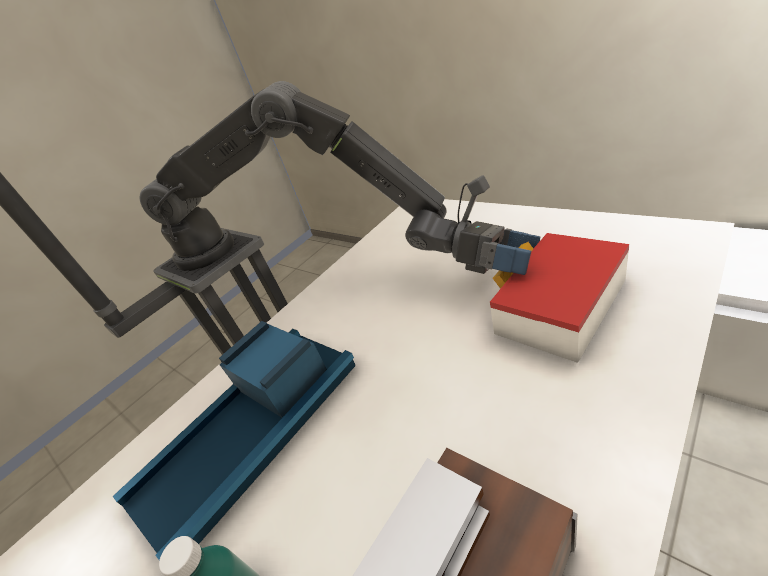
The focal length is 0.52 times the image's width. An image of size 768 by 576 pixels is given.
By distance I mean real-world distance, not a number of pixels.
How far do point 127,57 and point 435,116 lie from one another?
1.49 m

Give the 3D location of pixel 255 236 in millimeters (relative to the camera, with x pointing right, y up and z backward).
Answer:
(-291, 117, -928)

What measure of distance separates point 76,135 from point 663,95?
2.33 metres

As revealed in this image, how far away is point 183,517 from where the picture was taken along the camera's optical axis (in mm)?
521

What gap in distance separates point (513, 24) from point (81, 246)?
208.0 cm

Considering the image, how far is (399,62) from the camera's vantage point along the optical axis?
169.8 cm

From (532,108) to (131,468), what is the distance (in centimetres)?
157.8

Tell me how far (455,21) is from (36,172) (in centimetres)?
184.5

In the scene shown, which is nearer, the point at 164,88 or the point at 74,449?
the point at 74,449

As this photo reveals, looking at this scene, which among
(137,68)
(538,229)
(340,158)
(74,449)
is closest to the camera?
(340,158)

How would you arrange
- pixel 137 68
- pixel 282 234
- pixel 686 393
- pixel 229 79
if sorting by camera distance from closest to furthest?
pixel 686 393, pixel 137 68, pixel 229 79, pixel 282 234

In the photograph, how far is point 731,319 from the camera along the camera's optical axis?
1114mm

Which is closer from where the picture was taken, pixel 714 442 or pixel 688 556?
pixel 688 556

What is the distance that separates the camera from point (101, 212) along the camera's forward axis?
1.99 m

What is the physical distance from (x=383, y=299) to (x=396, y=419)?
278 millimetres

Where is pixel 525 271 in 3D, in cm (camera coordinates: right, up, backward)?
(21.7, 2.5, -62.8)

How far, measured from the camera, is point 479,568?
0.35 m

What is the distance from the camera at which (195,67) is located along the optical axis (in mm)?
2184

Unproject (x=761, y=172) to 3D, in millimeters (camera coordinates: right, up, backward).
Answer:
(1124, 344, -1218)

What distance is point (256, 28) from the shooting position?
2.05m

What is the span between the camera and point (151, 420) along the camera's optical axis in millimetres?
1867

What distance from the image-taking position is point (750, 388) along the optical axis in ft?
3.95

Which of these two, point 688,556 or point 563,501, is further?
point 688,556
